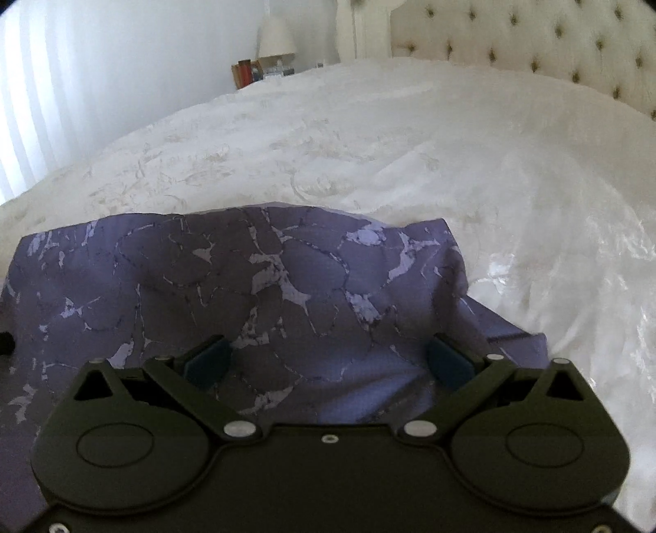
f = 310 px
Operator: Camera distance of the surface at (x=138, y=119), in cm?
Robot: 101.6
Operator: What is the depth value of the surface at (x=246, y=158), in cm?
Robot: 36.9
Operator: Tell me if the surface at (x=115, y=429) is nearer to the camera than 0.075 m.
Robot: yes
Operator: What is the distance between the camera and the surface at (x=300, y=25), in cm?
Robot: 113.3
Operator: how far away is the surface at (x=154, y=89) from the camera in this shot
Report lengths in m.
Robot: 1.001
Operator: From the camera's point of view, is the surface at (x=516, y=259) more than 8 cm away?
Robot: yes
